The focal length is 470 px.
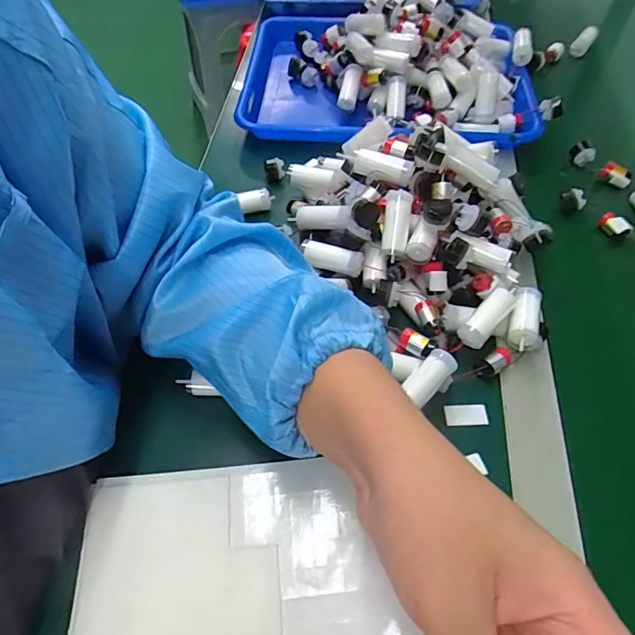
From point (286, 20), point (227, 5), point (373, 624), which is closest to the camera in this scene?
point (373, 624)

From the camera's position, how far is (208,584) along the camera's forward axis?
0.28m

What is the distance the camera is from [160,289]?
0.975 feet

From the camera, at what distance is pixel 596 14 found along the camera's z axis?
0.90 meters

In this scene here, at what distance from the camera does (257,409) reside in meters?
0.28

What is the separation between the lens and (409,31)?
528 mm

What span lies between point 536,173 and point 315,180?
1.006ft

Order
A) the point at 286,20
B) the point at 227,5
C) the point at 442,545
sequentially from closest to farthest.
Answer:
the point at 442,545
the point at 286,20
the point at 227,5

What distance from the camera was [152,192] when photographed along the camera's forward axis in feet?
0.89

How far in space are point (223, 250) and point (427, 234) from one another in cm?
15.8

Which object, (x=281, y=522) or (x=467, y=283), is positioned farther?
(x=467, y=283)

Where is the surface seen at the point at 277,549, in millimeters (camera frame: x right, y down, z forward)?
(-25, 145, 294)

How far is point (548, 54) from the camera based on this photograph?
623mm

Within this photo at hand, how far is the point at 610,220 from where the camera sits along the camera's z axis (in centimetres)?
44.9

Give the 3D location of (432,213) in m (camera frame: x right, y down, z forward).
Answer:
(0.090, -0.081, 0.365)

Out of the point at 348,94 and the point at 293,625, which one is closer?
the point at 293,625

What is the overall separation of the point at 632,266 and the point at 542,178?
6.35 inches

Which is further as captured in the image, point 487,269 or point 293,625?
point 487,269

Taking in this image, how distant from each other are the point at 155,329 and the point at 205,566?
0.15 metres

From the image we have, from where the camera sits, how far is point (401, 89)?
537 mm

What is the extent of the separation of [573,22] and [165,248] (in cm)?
96.7

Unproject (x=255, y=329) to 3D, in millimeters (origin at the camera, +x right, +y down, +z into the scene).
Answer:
(-36, 7, 270)

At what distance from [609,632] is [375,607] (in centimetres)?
13.9
